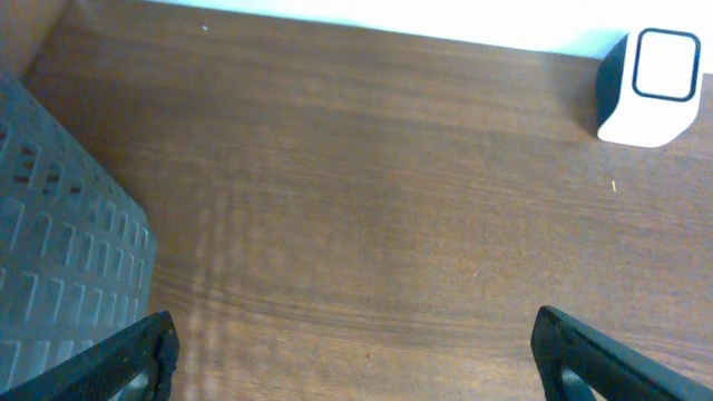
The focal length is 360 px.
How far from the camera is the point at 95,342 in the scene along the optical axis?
0.937 feet

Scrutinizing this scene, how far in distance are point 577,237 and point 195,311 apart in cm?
44.3

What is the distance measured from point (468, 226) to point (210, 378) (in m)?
0.324

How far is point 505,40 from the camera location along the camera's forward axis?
526 mm

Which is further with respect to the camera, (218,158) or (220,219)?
(218,158)

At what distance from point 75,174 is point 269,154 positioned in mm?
219

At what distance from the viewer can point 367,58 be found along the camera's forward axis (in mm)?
518

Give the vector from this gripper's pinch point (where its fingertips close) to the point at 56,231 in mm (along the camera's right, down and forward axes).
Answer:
(-203, -14, 146)

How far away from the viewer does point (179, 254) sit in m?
0.407

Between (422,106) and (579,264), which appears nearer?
(579,264)

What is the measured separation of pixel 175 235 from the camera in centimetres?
41.5

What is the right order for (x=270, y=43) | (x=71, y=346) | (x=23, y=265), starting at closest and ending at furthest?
1. (x=23, y=265)
2. (x=71, y=346)
3. (x=270, y=43)

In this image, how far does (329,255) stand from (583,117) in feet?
1.282

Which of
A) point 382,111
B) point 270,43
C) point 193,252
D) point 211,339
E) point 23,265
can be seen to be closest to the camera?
point 23,265

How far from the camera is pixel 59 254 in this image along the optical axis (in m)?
0.244

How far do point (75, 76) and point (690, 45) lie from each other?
0.789 m

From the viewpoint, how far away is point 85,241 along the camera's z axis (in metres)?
0.275

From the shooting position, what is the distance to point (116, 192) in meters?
0.327

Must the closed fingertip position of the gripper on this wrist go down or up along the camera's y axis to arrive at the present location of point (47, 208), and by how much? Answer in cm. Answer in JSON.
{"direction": "up", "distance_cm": 2.9}

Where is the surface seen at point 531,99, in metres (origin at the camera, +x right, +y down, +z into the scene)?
(0.241, -0.141, 0.499)

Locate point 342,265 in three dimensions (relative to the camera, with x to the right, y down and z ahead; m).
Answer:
(-0.018, 0.072, 0.408)

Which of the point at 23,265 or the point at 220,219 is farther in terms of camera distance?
the point at 220,219

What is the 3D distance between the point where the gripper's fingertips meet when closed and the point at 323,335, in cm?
30.6

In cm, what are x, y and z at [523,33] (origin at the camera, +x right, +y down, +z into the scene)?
(23.4, -23.8, 51.0)

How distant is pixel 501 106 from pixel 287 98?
29.2cm

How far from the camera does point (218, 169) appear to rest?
17.60 inches

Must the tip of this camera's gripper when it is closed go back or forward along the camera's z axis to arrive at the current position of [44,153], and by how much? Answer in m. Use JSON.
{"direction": "forward", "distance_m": 0.136}
